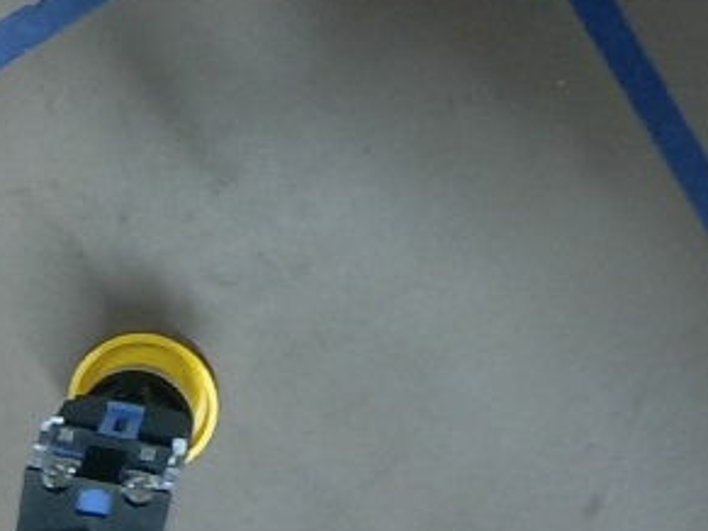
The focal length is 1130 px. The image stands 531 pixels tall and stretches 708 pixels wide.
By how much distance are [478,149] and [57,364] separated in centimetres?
12.5

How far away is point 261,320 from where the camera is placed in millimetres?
301

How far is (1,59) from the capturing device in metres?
0.280

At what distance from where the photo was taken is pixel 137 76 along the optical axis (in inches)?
11.11

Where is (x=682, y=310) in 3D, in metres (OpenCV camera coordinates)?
(0.087, 0.012, 0.303)

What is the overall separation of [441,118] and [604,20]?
0.048 metres

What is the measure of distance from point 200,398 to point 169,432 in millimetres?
43

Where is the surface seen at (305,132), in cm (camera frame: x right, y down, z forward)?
(-1.2, -3.4, 28.7)

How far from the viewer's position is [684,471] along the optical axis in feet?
1.037

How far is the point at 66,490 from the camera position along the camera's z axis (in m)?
0.232

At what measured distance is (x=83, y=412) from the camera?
0.834ft

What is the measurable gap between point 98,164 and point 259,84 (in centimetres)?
4.6

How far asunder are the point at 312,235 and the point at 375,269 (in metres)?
0.019

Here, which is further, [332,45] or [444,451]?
[444,451]

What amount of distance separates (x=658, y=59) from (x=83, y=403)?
0.536 ft

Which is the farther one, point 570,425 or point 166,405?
point 570,425

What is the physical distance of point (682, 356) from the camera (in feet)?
1.007

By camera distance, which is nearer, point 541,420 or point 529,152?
point 529,152

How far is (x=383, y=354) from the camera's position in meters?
0.305

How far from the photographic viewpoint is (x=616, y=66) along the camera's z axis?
285mm

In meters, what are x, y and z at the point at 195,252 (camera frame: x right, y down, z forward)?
(-0.041, -0.004, 0.295)
